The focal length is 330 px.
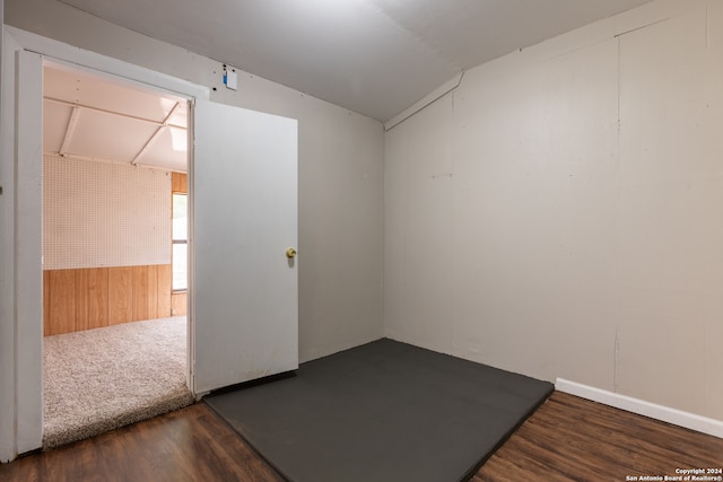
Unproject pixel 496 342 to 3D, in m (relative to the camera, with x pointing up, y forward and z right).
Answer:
(-0.87, 2.84, 1.16)

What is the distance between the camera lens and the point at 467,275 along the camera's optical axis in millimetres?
3021

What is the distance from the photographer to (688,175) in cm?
200

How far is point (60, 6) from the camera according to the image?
182cm

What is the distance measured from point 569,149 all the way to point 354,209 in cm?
193

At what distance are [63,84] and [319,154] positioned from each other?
1928 mm

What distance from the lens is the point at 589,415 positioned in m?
2.11

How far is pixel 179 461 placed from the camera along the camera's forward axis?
166 cm

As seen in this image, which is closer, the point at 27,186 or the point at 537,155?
the point at 27,186

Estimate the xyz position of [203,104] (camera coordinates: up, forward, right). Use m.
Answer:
(0.93, 2.25, -1.07)

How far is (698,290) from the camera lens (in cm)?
198

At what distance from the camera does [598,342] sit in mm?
2326

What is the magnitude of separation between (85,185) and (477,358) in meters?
4.93

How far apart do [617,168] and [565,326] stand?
3.84 ft

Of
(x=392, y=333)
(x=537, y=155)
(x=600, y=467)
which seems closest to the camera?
(x=600, y=467)

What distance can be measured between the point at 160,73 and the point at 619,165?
309cm

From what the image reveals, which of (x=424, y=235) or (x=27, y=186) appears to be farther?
(x=424, y=235)

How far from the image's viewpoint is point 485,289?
114 inches

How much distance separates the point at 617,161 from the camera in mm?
2240

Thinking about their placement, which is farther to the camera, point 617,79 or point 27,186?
point 617,79

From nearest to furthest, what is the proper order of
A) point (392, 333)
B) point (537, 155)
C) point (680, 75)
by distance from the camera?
1. point (680, 75)
2. point (537, 155)
3. point (392, 333)

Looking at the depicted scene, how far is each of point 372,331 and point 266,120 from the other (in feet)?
7.78

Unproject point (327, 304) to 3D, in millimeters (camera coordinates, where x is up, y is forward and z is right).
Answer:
(-610, 3195, -332)
